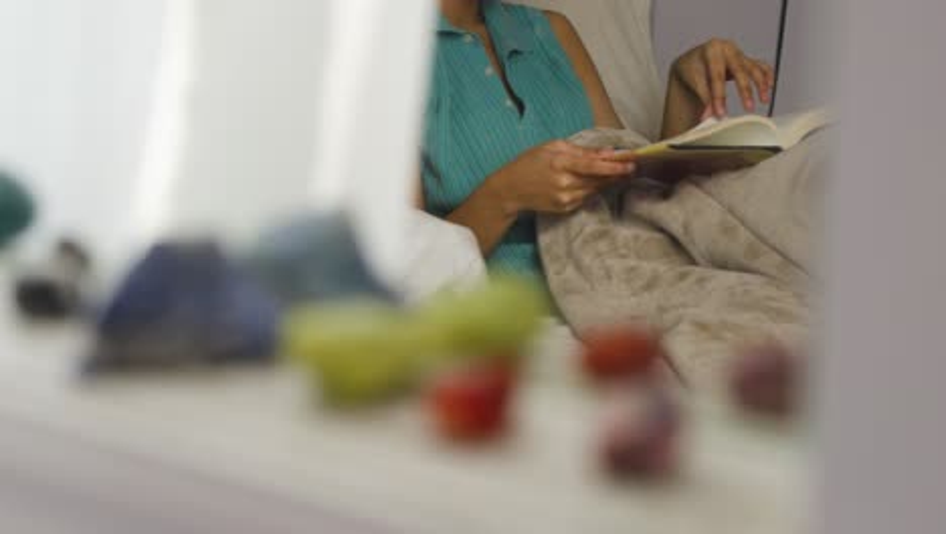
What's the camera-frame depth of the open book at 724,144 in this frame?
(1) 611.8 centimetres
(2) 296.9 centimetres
2
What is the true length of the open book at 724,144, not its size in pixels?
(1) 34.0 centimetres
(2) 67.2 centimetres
1
